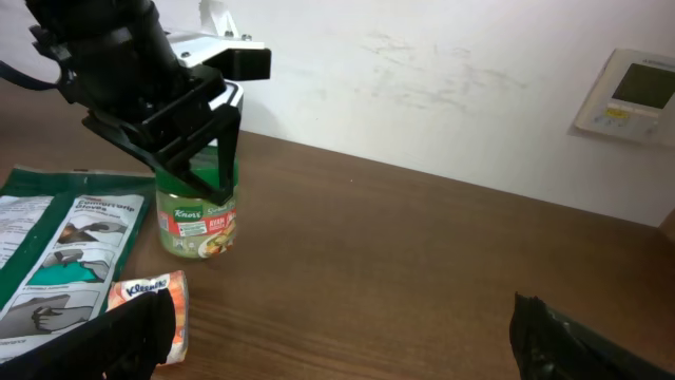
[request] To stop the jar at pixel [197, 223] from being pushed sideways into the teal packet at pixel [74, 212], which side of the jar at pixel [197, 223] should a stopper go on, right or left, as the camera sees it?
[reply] left
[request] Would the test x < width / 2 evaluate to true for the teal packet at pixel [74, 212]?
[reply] yes
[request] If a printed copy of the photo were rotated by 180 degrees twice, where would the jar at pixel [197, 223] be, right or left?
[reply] left
